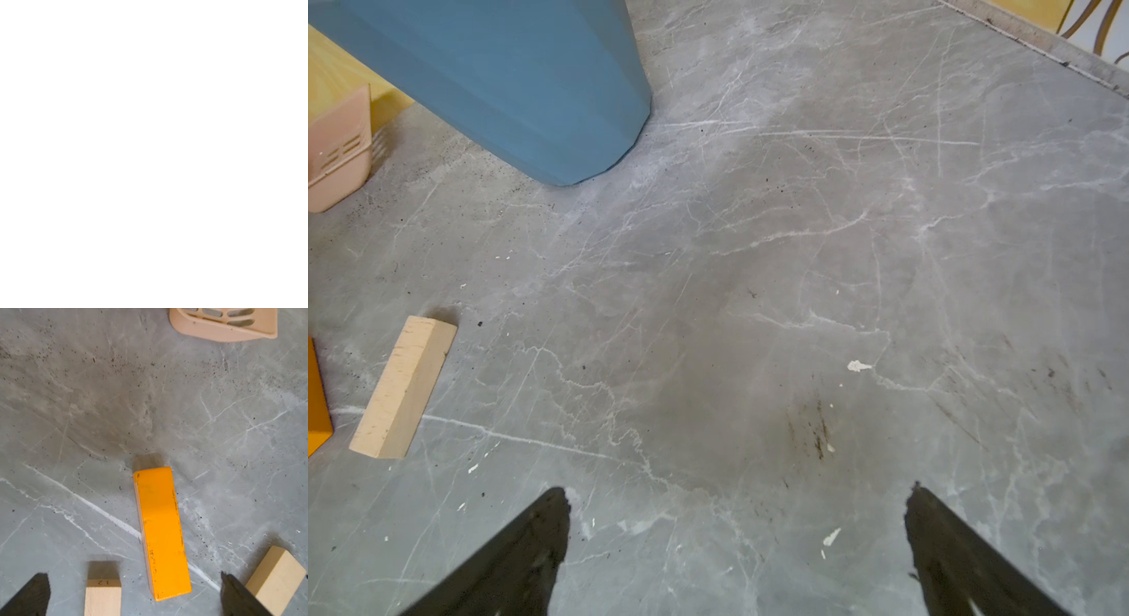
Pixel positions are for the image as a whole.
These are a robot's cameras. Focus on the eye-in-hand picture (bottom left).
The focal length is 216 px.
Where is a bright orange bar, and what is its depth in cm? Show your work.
Position in the image: (162, 534)
Edge pixels: (142, 537), (181, 530)
Span in pixels = sqrt((181 - 142)^2 + (537 - 530)^2) = 40 px
Physical span ≈ 3.0 cm
Depth = focal length * physical span / span in pixels = 216 * 3.0 / 40 = 16.2 cm
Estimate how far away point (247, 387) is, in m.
0.204
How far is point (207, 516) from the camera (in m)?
0.181
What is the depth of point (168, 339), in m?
0.198
